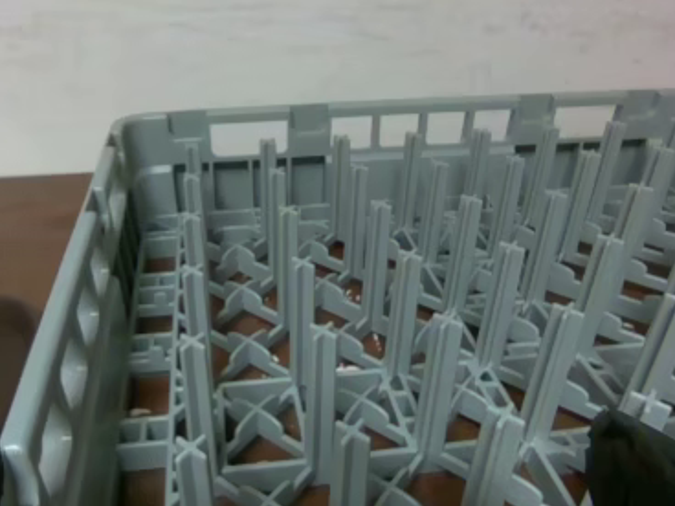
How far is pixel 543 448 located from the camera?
0.291 metres

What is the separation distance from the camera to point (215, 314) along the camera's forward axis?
0.374 metres

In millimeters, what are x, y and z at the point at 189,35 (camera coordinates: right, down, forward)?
(-134, -196, 525)

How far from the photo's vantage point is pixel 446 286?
0.385m

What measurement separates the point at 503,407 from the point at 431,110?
9.28 inches

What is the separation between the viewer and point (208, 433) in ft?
0.817

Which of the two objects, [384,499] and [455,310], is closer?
[384,499]

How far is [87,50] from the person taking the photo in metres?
0.515

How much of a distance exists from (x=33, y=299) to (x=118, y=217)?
0.336 feet

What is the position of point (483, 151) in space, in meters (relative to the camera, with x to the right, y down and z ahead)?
(0.109, -0.077, 0.463)

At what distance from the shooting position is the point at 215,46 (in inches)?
21.03

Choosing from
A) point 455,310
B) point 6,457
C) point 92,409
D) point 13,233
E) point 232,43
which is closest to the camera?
point 6,457

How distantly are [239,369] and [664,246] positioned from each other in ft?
1.068

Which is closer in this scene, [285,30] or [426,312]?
[426,312]

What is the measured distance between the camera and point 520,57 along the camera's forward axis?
0.589 metres

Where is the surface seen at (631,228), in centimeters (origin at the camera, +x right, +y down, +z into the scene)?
(17.9, -1.5, 38.2)

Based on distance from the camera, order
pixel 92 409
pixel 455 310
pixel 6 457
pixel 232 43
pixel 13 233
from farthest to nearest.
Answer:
pixel 232 43
pixel 13 233
pixel 455 310
pixel 92 409
pixel 6 457

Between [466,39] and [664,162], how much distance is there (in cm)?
21.7

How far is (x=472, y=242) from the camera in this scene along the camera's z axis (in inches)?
14.61

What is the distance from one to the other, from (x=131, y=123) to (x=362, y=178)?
170 mm

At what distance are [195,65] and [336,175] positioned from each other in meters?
0.196

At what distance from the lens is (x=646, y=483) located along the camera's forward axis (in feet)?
0.278

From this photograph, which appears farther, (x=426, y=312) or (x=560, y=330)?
(x=426, y=312)
